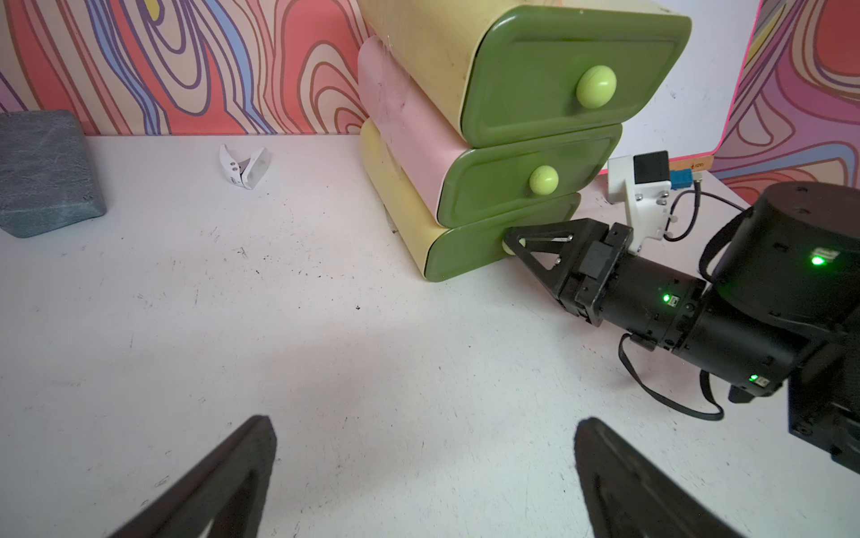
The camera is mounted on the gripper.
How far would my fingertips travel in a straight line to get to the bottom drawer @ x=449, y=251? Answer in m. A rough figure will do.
0.20 m

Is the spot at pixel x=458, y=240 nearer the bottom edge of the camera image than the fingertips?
no

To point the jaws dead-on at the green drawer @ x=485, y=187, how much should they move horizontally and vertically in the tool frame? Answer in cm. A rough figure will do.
right by 4 cm / up by 3 cm

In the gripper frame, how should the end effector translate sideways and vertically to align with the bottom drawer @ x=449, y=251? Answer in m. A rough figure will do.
right by 0.02 m / down by 0.03 m

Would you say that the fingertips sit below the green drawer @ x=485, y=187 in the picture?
yes

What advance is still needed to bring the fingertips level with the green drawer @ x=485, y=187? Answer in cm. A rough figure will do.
18 cm

